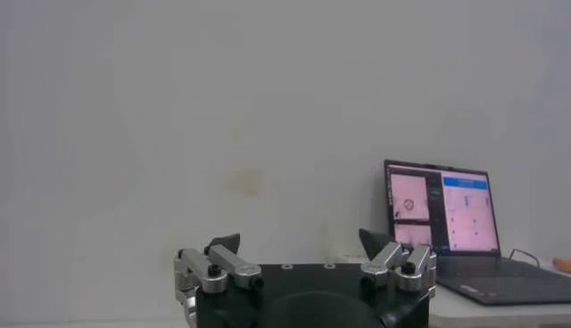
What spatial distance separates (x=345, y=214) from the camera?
31.30 inches

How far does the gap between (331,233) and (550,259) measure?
812 mm

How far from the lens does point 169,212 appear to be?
26.73 inches

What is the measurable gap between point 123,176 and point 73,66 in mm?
268

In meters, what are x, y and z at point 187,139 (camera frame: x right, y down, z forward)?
(-0.239, -0.072, 0.700)

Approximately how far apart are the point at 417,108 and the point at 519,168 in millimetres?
438

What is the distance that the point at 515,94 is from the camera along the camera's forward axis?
981mm

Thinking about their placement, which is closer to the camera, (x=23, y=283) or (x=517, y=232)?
(x=23, y=283)

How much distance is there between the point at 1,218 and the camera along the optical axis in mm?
594

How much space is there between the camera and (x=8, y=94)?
2.008 feet

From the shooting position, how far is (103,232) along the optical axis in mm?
641

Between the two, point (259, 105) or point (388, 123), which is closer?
point (259, 105)

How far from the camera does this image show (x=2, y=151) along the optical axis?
602 millimetres

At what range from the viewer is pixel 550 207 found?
100.0cm

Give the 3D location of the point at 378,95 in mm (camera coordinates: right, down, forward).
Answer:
(261, -212, 842)

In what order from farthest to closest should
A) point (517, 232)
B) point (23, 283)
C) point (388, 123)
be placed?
point (517, 232), point (388, 123), point (23, 283)

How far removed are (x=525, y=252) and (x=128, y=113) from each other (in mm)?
1236

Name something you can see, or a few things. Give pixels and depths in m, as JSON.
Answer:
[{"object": "laptop", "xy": [441, 218], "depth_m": 0.794}]
